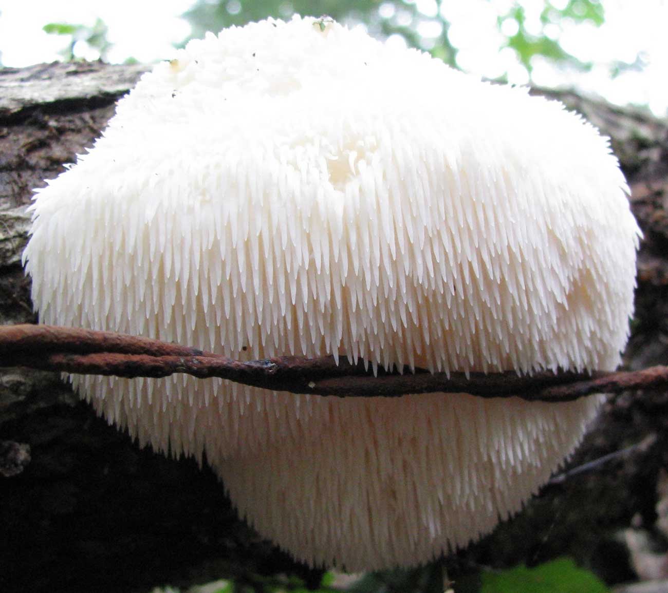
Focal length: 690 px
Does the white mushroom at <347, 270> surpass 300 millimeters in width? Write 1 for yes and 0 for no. 0
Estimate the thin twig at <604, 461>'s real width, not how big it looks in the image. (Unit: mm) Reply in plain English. Around 2 millimeters across.
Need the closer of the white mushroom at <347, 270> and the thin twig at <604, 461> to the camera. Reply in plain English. It looks like the white mushroom is nearer.
